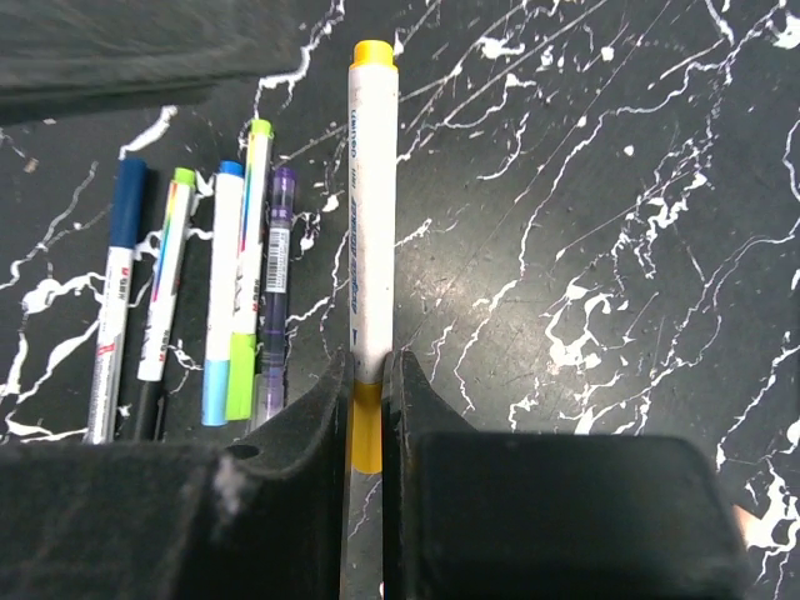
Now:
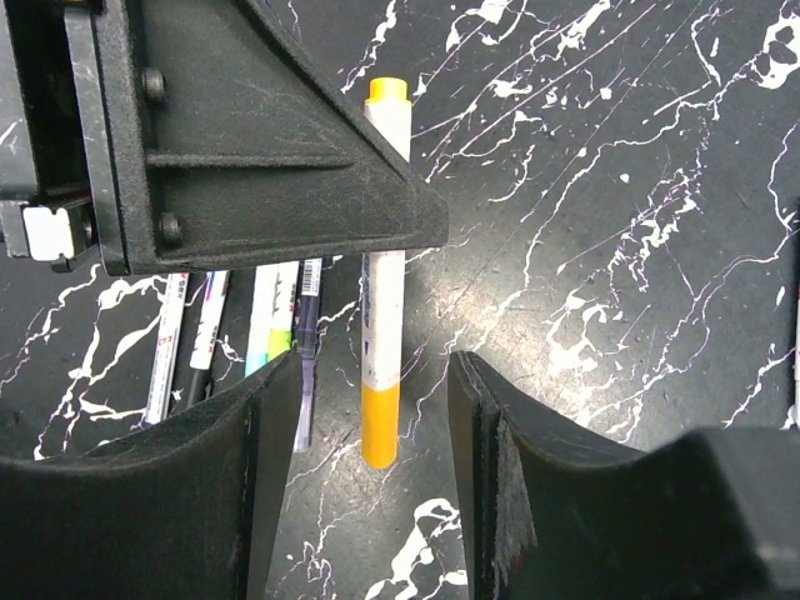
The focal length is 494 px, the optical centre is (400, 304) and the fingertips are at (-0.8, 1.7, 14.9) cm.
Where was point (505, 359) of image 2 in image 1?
[500, 357]
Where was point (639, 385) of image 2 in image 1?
[646, 381]
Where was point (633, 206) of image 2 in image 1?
[638, 183]
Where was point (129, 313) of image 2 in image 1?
[62, 317]
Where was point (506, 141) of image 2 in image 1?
[497, 110]
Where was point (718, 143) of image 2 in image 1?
[730, 110]
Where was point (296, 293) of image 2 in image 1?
[260, 289]
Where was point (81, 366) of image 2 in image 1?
[7, 382]
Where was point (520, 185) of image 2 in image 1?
[513, 160]
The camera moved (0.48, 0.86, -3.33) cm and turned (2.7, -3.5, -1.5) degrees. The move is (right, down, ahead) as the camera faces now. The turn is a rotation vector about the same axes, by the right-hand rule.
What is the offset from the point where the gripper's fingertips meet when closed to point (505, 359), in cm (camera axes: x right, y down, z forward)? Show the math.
Match in image 1: (500, 357)
Lens distortion: small
Without the rotation = (500, 357) rotated by (-2.7, 3.5, 1.5) degrees = (531, 385)
Disparity in x = 531 - 505 = 26 px
Pixels from centre = 531 - 400 = 131 px
Depth = (focal length · move right - pixels from centre · move ahead) / disparity = (494 · 0.48 - 131 · (-3.33)) / 26 = (237.12 - (-436.23)) / 26 = 673.35 / 26 = 25.9 cm
Right of the camera = (x - centre x) · depth / focal length = (505 - 400) · 25.9 / 494 = 5.5 cm
Down from the camera = (y - centre y) · depth / focal length = (359 - 304) · 25.9 / 494 = 2.9 cm
Offset = (right, down, depth) - fingertips = (5.5, 2.9, 25.9) - (-0.8, 1.7, 14.9) = (6.3, 1.2, 11.0) cm
Between the fingers? no
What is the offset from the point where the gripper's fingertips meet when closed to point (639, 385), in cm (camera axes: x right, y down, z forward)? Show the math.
Match in image 1: (646, 381)
Lens distortion: small
Without the rotation = (646, 381) rotated by (-2.7, 3.5, 1.5) degrees = (685, 415)
Disparity in x = 685 - 639 = 46 px
Pixels from centre = 685 - 400 = 285 px
Depth = (focal length · move right - pixels from centre · move ahead) / disparity = (494 · 0.48 - 285 · (-3.33)) / 46 = (237.12 - (-949.05)) / 46 = 1186.17 / 46 = 25.8 cm
Right of the camera = (x - centre x) · depth / focal length = (639 - 400) · 25.8 / 494 = 12.5 cm
Down from the camera = (y - centre y) · depth / focal length = (385 - 304) · 25.8 / 494 = 4.2 cm
Offset = (right, down, depth) - fingertips = (12.5, 4.2, 25.8) - (-0.8, 1.7, 14.9) = (13.3, 2.5, 10.9) cm
Between the fingers? no
